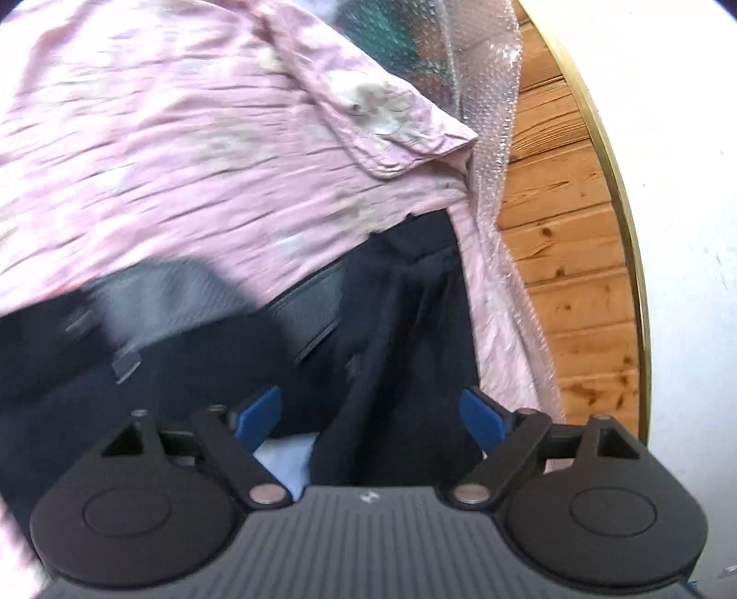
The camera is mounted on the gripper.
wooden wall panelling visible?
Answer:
Yes.
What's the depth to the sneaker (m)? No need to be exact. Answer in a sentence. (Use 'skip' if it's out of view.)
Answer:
skip
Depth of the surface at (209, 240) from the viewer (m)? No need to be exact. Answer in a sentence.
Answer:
The camera sees the surface at (209, 240) at a depth of 0.20 metres.
